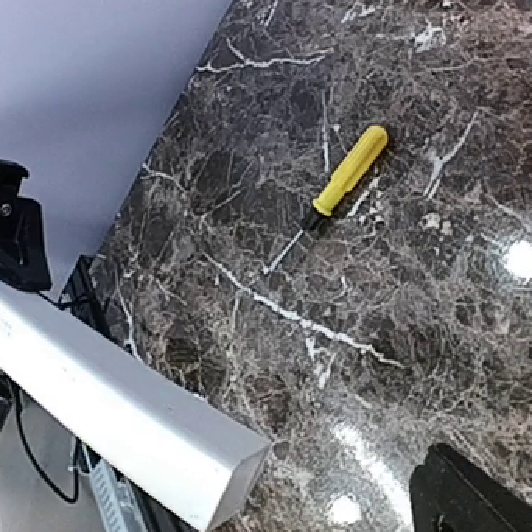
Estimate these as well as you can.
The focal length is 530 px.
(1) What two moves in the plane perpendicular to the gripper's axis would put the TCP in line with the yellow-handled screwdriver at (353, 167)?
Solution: right 0.124 m, down 0.054 m
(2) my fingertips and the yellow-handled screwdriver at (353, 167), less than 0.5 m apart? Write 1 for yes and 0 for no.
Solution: 1
